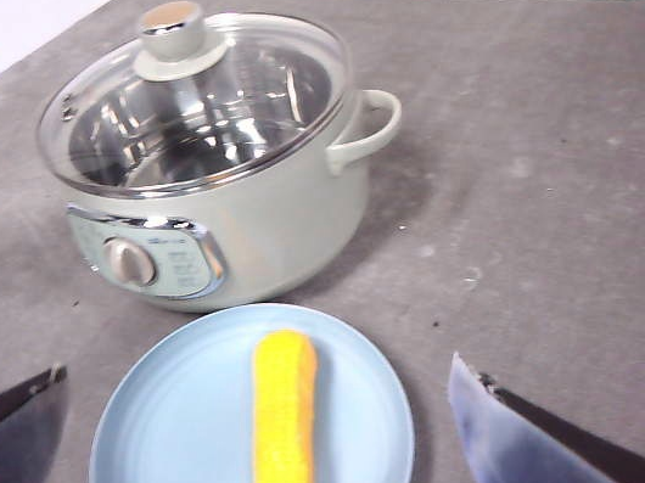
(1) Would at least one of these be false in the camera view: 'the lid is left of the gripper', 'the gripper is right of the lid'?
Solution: no
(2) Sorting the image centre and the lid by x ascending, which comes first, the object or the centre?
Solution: the object
